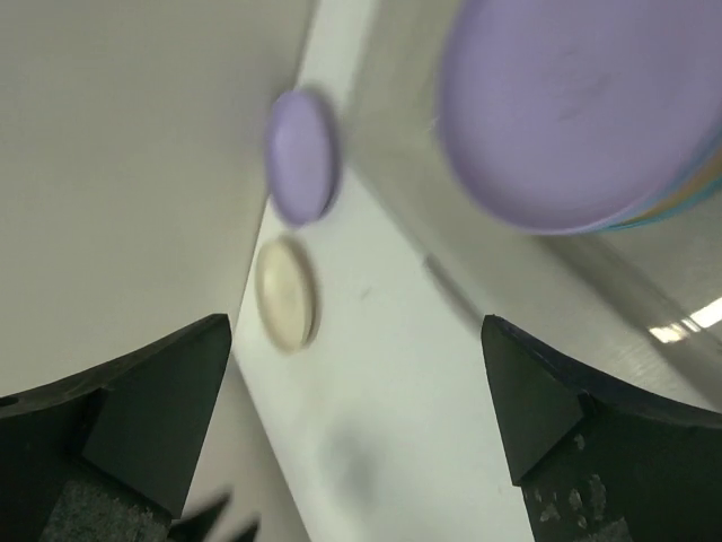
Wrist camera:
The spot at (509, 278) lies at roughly 0.397 metres from the camera.
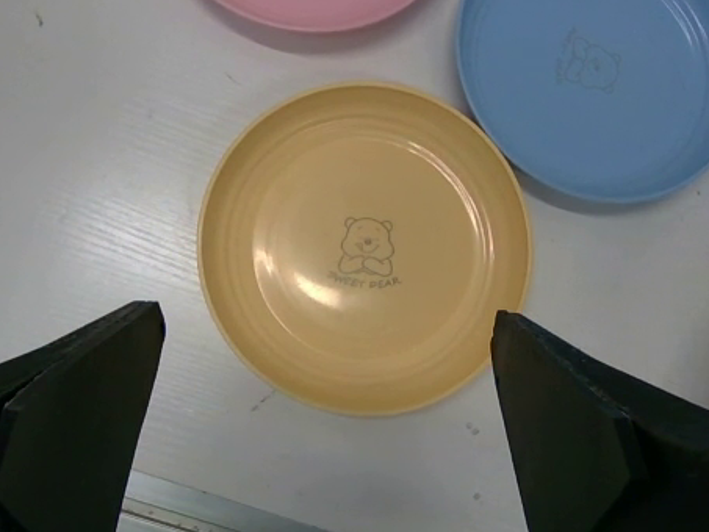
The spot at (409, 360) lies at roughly 0.373 metres from the camera.
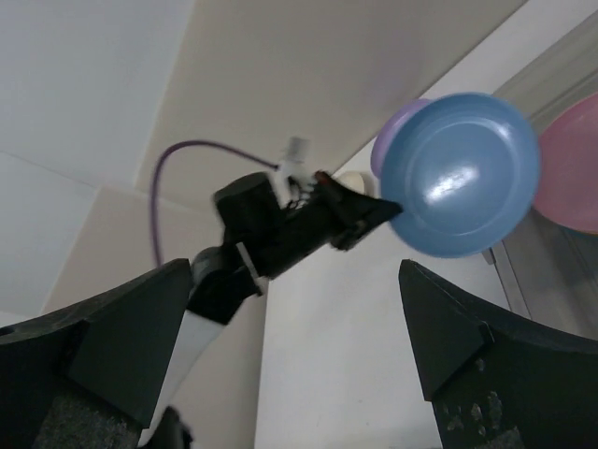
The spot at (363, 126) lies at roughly 0.947 metres from the camera.
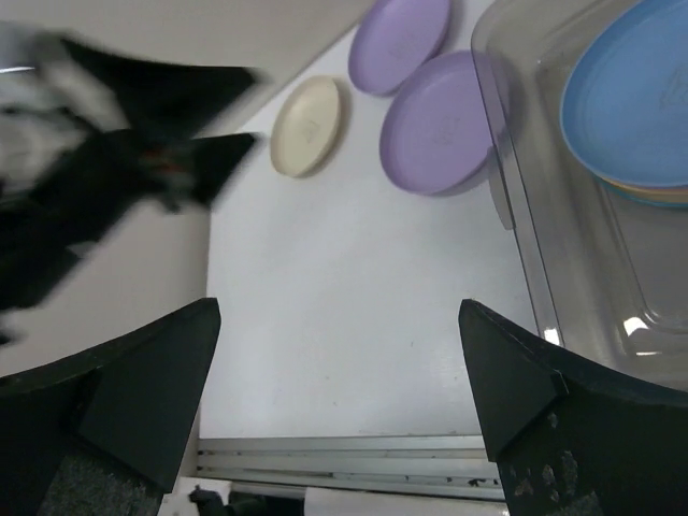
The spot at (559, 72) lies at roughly 0.472 metres from the camera.
